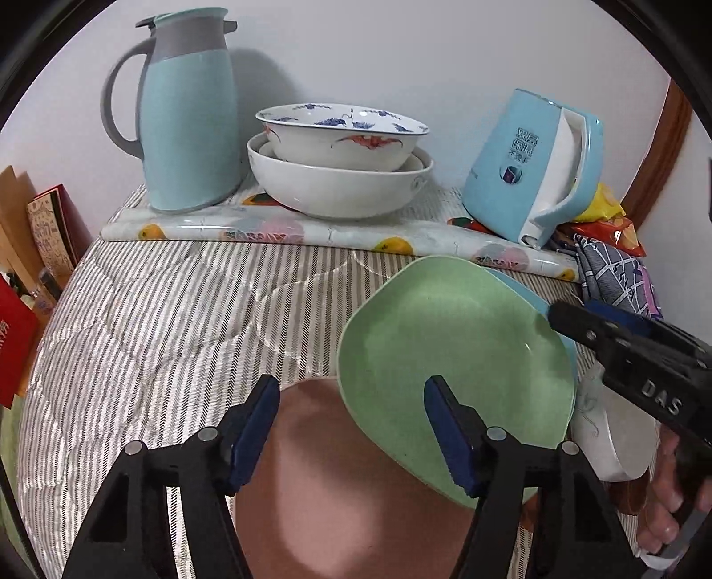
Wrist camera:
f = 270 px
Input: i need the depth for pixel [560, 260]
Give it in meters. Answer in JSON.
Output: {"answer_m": 0.273}
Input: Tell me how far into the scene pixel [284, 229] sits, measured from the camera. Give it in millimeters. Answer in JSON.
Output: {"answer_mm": 235}
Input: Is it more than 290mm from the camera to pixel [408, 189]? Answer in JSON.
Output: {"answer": false}
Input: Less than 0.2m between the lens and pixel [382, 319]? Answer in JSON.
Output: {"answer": true}
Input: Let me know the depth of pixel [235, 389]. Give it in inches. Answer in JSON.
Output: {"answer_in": 6.6}
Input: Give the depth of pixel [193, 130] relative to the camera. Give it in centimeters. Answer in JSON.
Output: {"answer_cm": 19.6}
